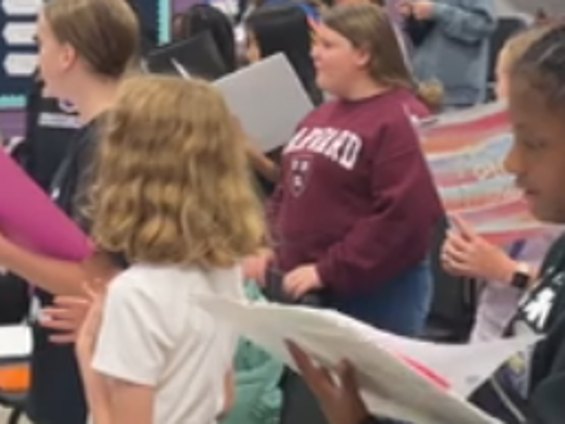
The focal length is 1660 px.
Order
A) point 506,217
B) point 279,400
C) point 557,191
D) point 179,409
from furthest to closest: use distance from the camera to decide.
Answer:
point 279,400 → point 506,217 → point 179,409 → point 557,191

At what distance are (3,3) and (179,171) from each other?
19.4 ft

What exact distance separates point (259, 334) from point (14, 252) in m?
1.26

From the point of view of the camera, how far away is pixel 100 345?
2411 mm

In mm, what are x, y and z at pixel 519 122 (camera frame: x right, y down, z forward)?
(238, -90, 1660)

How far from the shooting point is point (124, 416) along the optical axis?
94.6 inches

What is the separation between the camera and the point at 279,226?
4.03 meters

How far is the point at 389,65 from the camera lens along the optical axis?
12.6 feet

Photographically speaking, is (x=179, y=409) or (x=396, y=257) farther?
(x=396, y=257)

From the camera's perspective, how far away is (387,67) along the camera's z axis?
3.84 meters

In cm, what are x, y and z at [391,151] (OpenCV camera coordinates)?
(25, -14, 376)

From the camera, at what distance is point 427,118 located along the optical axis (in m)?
3.55

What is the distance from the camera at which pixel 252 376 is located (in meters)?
3.50

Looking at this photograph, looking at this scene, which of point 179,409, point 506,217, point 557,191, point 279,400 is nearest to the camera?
point 557,191

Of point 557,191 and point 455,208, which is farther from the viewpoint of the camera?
point 455,208

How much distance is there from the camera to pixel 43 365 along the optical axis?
297cm

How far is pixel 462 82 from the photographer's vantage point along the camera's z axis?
608cm

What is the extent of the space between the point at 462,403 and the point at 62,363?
158 centimetres

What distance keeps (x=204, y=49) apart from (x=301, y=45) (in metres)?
0.37

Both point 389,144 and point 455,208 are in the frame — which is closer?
point 455,208

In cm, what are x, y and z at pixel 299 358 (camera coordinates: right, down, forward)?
(2, 15, 165)

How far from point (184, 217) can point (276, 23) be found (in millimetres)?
2837

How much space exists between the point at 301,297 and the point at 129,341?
4.87 ft
